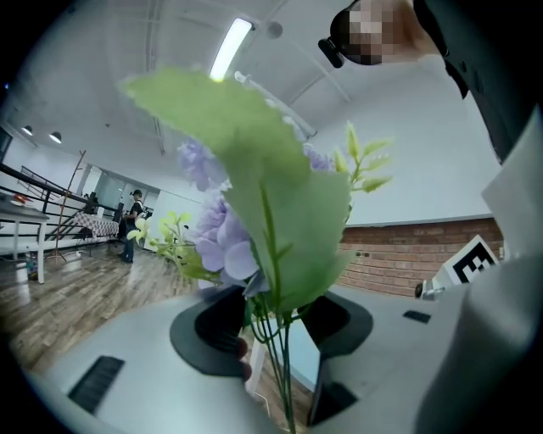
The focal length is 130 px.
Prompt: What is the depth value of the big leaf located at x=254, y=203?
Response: about 0.054m

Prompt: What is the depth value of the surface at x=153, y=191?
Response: about 3.259m

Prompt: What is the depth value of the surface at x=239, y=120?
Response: about 0.045m

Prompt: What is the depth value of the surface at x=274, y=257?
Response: about 0.058m

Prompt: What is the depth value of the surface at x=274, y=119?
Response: about 0.045m

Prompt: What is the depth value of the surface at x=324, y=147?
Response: about 1.380m

